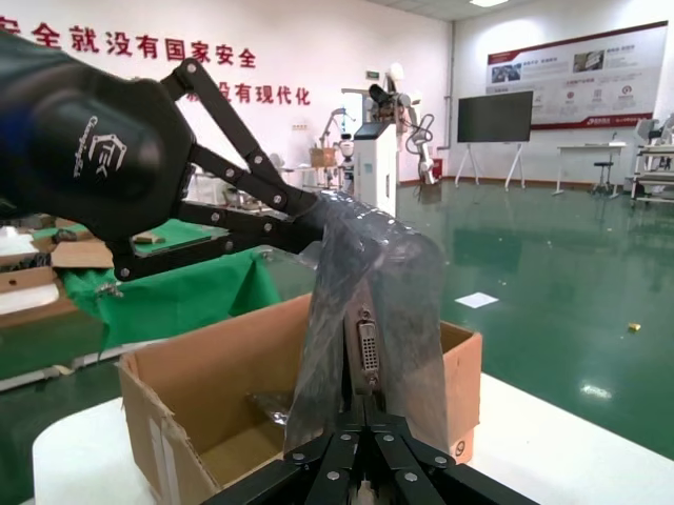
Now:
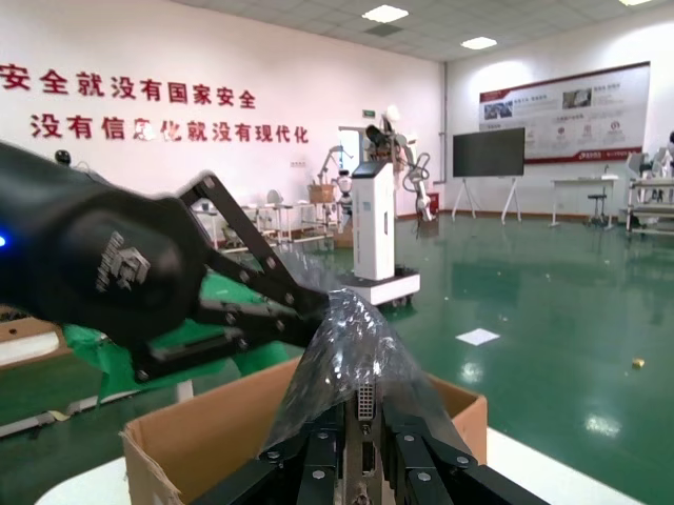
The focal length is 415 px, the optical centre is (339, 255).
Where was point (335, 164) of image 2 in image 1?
[337, 128]
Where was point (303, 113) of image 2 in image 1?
[305, 73]
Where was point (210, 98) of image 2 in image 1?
[208, 56]
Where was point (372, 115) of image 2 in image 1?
[376, 76]
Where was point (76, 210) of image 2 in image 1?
[47, 88]
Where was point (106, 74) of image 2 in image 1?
[101, 28]
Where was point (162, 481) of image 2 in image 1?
[156, 404]
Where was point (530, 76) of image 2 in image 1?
[541, 36]
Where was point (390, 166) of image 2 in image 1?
[393, 127]
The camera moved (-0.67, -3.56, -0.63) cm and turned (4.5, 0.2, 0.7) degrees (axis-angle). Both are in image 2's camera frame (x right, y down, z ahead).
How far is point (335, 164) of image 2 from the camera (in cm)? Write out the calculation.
In image 1: (337, 128)
Lens distortion: small
With the camera's turn undone = (337, 128) rotated by (-4.5, -0.2, -0.7) degrees = (334, 163)
Disparity in x = 334 − 335 = -1 px, too small to triangulate
Estimated depth ≈ 682.1 cm
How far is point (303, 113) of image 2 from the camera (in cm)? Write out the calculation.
In image 1: (305, 73)
Lens distortion: small
With the camera's turn undone = (305, 73) rotated by (-4.5, -0.2, -0.7) degrees = (303, 111)
Disparity in y = 111 − 113 = -2 px, too small to triangulate
Estimated depth ≈ 654.5 cm
